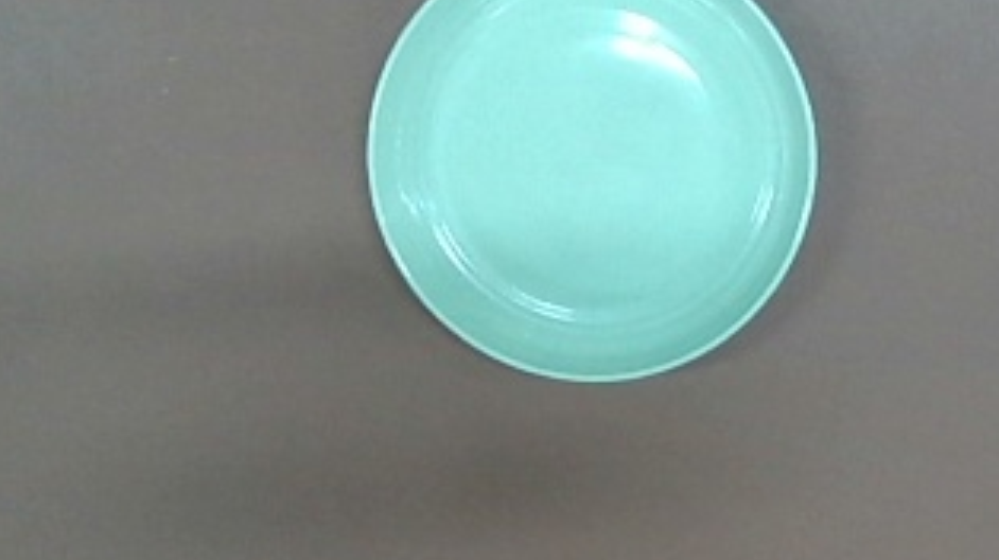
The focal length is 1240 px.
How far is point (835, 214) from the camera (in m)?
0.569
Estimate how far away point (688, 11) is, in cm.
54.2
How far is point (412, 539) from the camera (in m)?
0.608
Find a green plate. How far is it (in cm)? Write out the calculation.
Position in the image: (596, 157)
Edges: (367, 157), (819, 157)
Size in pixels = 819 − 367 = 452 px
Physical size ≈ 19.9 cm
Depth = focal length × physical size / size in pixels = 1240 × 19.9 / 452 = 54.6 cm
